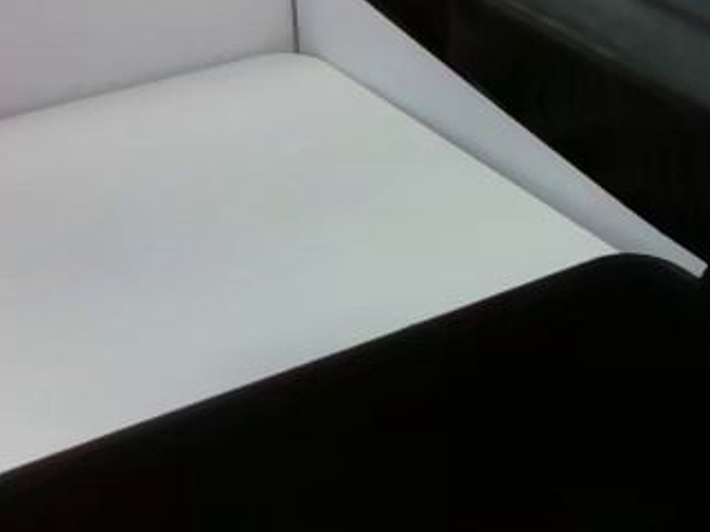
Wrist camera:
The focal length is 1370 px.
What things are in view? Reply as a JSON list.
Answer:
["flat white surface", "upright white sides", "black shape in the foreground", "dark area behind"]
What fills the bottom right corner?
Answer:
A plain black object with a smooth edge, too dark to identify for certain.
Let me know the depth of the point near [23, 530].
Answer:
31.9cm or so.
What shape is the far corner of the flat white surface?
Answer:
It is rounded.
